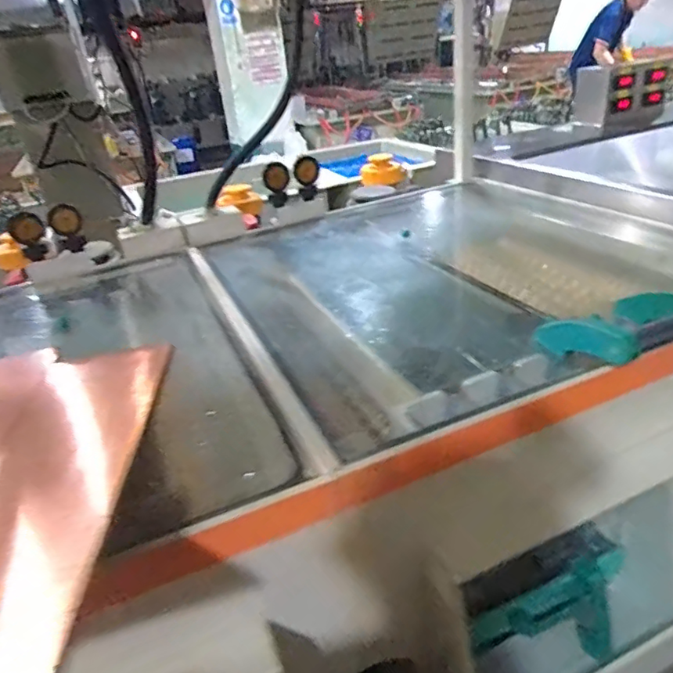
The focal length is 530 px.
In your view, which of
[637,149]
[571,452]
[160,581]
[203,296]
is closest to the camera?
[160,581]

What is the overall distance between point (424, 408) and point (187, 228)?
0.882 metres

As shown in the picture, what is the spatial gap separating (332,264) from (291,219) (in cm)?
29.3

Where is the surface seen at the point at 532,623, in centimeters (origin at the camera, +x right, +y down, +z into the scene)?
(30.9, 45.2, 83.5)

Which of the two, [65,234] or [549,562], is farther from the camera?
[65,234]

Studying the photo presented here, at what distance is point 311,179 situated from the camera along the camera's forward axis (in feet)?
4.750

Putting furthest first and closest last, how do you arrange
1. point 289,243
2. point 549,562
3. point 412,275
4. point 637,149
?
point 637,149
point 289,243
point 412,275
point 549,562

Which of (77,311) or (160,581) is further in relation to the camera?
(77,311)

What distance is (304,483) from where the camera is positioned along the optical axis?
0.563 metres

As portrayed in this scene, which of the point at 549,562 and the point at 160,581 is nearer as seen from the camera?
the point at 160,581

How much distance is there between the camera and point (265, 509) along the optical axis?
1.788ft

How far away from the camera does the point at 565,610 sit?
0.832 m

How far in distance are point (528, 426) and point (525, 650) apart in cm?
40.0

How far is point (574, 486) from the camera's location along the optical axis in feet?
2.509

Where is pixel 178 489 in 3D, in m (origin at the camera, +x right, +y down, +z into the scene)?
(-0.183, 0.177, 0.613)

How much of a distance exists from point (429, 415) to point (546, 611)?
396mm

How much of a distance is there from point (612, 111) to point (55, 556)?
83.98 inches

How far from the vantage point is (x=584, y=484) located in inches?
30.01

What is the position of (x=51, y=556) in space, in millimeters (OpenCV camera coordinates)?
(-340, 263, 632)

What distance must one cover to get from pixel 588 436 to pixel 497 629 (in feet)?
1.142

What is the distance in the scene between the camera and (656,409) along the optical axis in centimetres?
81.7

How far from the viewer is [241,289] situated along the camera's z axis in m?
1.149

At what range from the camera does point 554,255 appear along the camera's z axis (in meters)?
1.314
